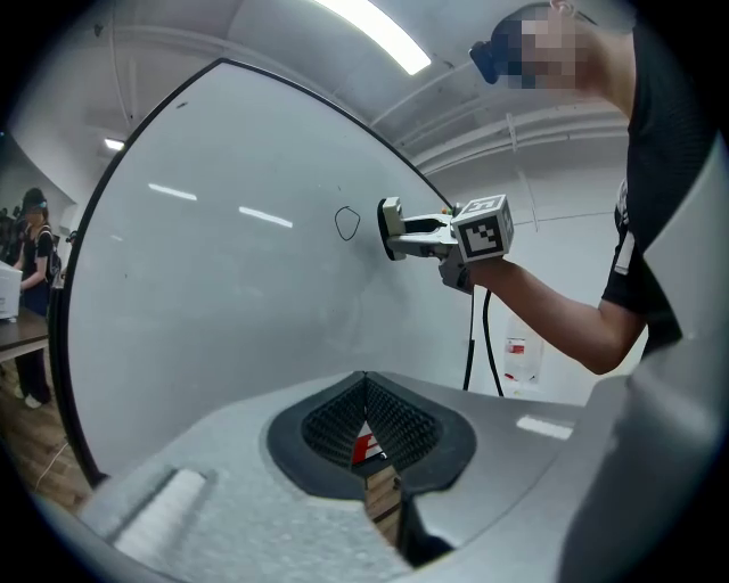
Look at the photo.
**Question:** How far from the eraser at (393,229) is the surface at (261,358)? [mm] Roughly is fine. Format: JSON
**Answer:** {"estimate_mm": 300}

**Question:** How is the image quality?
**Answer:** The scene is brightly lit, with strong fisheye distortion and dark corners.

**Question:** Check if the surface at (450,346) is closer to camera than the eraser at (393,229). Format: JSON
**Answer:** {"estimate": false}

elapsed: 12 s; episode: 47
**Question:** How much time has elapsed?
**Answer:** 12 s

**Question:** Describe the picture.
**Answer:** A person in a dark shirt holds a device with a patterned cube against a whiteboard that has a small loop drawn on it, seen past a gripper in the foreground.

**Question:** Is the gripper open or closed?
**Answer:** Partly open, with a gap

